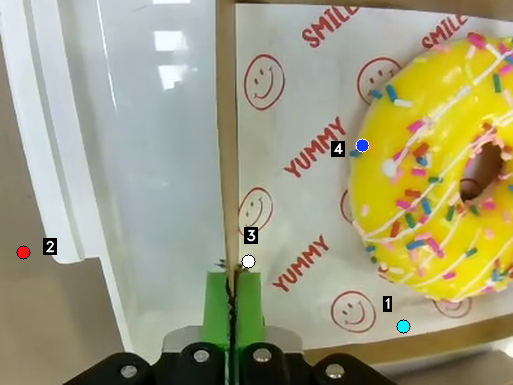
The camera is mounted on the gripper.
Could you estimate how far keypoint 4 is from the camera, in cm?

In this image, the depth of keypoint 4 is roughly 14.3 centimeters.

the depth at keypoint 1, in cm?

The camera is separated from keypoint 1 by 18.5 centimeters.

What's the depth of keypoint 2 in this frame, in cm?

The depth of keypoint 2 is 17.2 centimeters.

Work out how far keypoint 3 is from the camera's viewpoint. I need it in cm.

The range from the camera to keypoint 3 is 17.1 centimeters.

